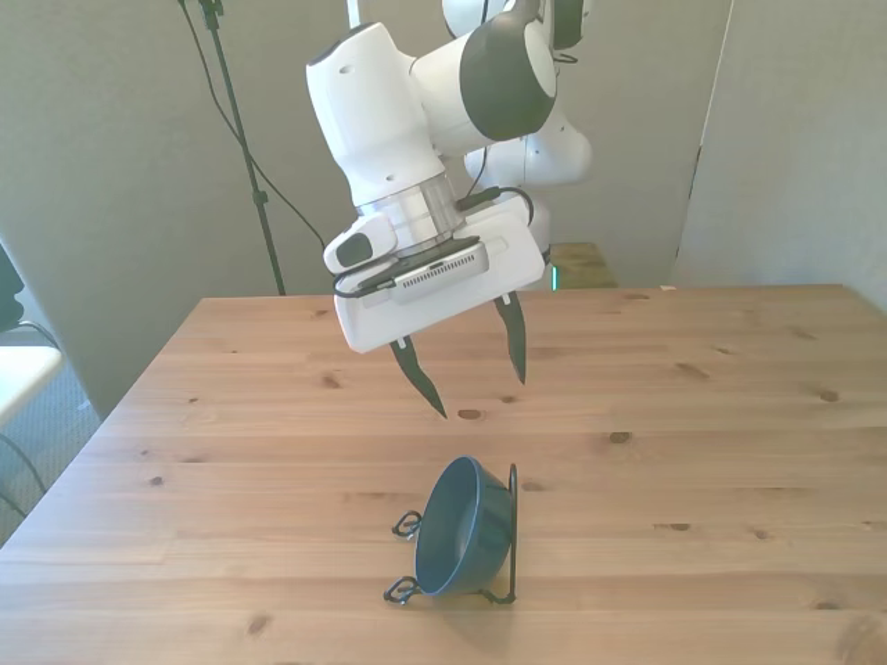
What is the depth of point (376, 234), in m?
0.459
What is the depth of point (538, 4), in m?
0.498
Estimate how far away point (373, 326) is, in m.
0.501
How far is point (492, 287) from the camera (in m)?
0.506
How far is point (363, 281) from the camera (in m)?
0.484
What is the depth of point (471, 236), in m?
0.489
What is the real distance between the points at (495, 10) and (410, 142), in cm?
25.3
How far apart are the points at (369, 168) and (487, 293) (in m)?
0.154
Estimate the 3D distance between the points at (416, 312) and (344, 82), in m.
0.200
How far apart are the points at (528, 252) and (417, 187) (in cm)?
12.2
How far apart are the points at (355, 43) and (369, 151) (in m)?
0.079
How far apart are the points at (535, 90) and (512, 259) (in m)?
0.143
